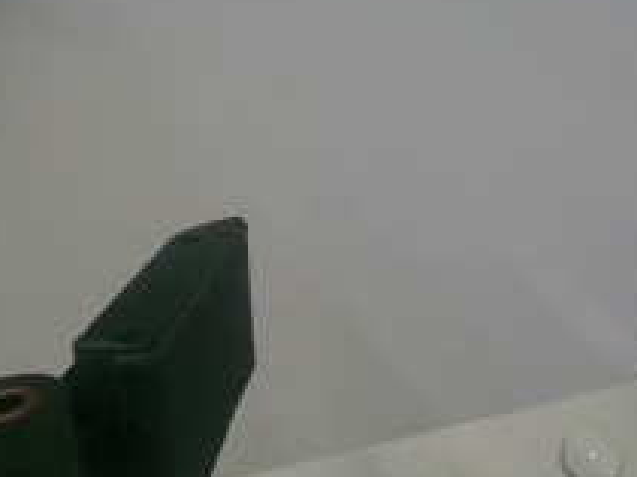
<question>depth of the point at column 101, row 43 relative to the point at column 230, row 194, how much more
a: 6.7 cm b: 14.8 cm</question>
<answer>a</answer>
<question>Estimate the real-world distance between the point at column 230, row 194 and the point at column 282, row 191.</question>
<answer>2.0 cm.</answer>
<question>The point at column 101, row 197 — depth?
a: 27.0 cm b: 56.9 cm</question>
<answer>a</answer>
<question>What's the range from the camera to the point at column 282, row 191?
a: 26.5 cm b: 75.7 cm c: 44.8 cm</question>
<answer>a</answer>
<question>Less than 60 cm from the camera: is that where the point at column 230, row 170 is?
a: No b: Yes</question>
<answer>b</answer>
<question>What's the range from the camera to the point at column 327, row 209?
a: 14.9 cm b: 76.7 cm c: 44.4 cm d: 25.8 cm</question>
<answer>d</answer>
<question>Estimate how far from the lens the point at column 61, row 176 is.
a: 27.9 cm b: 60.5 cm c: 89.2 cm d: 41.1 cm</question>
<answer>a</answer>
